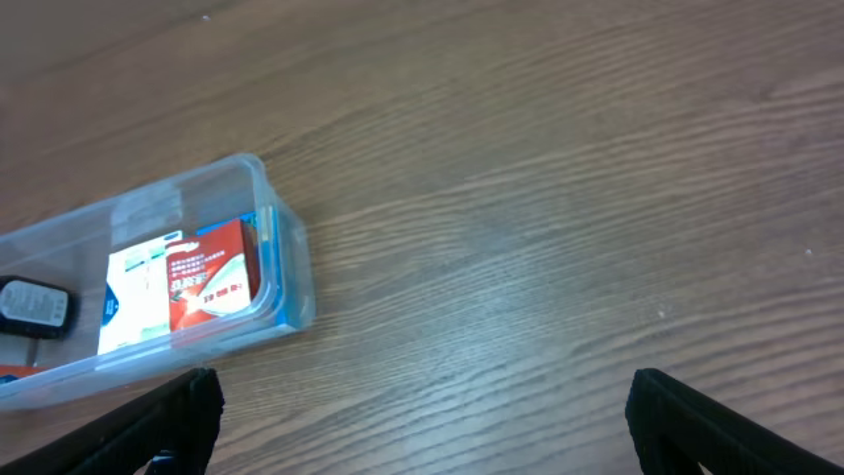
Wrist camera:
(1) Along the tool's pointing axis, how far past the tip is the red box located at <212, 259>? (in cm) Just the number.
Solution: 23.1
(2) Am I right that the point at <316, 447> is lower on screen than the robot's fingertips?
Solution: yes
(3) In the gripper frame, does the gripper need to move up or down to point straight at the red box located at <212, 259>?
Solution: down
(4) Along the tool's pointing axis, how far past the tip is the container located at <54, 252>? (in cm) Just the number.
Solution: 26.8
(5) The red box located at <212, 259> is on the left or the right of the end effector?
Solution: left
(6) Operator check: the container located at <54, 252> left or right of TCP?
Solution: left
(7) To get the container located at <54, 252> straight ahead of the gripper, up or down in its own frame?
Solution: down
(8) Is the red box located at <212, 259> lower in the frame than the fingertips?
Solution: no
